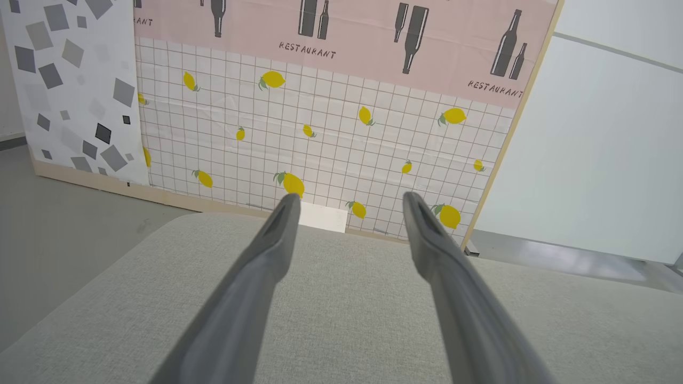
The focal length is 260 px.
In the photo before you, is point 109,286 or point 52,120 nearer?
point 109,286

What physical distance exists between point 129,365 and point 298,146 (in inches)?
28.71

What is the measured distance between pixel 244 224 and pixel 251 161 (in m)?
0.522

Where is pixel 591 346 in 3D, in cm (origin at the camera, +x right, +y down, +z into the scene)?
(31.6, 20.7, 30.9)

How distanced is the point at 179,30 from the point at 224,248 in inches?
29.70

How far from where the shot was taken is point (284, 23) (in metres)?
0.748

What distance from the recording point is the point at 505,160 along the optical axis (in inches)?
39.87

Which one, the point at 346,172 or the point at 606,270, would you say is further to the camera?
the point at 606,270

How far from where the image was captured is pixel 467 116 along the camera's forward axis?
2.634ft

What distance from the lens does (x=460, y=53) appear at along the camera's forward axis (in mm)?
742

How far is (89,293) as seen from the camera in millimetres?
278

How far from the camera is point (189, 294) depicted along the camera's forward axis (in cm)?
29.2

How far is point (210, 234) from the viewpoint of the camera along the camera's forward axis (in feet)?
1.322

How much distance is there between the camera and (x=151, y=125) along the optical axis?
0.901 meters

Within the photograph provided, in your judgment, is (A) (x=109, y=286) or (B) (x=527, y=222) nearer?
(A) (x=109, y=286)

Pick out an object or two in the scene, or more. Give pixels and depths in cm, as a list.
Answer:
- lemon-print screen (331, 133): 86.1 cm

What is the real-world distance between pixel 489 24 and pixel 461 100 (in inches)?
8.21

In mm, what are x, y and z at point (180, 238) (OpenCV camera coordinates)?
(-237, 82, 387)
